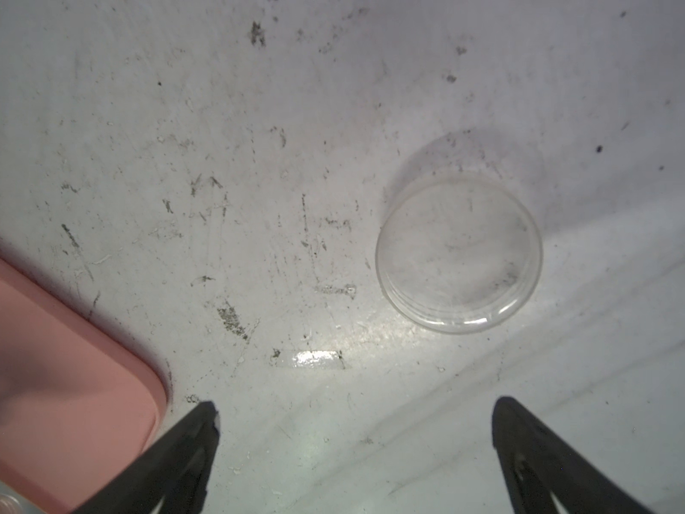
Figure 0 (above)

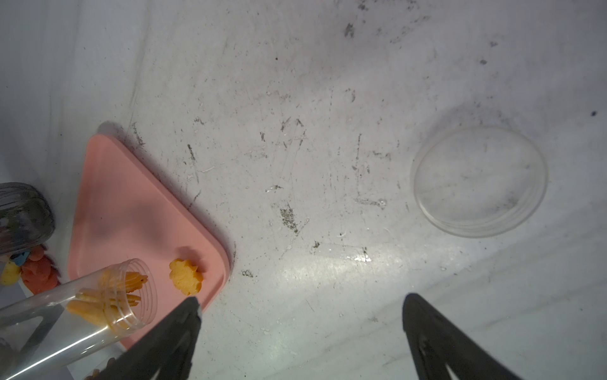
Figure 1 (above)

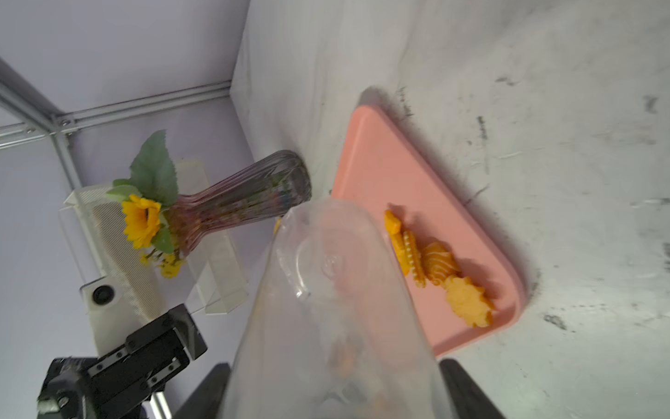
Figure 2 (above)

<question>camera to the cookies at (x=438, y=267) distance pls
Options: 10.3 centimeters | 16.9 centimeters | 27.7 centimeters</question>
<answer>27.7 centimeters</answer>
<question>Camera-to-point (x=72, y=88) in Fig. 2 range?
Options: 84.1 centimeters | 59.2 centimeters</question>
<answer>59.2 centimeters</answer>
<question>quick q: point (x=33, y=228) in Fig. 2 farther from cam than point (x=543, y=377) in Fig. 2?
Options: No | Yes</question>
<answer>Yes</answer>
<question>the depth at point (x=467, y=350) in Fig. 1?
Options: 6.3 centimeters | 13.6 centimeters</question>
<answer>6.3 centimeters</answer>
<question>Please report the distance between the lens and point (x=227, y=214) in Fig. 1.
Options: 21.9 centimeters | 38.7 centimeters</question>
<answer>21.9 centimeters</answer>
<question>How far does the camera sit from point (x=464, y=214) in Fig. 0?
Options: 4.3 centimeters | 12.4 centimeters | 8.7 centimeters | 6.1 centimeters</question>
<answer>12.4 centimeters</answer>
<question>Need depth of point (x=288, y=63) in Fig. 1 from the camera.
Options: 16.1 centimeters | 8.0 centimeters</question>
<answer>16.1 centimeters</answer>
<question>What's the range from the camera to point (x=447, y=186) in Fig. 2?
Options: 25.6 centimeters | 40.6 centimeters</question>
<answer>25.6 centimeters</answer>
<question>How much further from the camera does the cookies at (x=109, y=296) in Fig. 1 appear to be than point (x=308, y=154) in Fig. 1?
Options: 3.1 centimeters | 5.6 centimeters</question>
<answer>3.1 centimeters</answer>
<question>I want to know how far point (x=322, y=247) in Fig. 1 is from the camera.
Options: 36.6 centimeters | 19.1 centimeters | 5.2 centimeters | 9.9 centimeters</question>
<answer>19.1 centimeters</answer>
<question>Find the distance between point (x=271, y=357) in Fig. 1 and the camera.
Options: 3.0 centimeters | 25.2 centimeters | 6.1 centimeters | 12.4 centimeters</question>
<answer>25.2 centimeters</answer>
